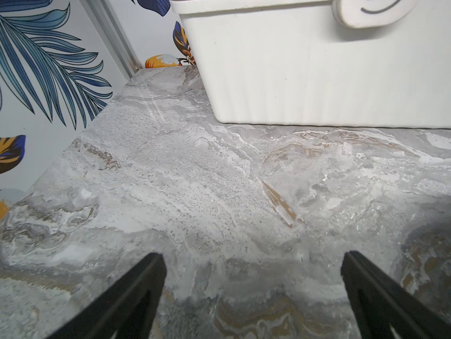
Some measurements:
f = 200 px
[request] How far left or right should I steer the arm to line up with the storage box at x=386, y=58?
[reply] Right 11.1 centimetres.
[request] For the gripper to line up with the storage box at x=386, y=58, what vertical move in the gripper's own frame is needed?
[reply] Up 8.1 centimetres.
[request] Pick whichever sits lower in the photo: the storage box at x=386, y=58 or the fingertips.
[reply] The fingertips.
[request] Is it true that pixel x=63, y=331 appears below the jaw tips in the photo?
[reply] Yes.
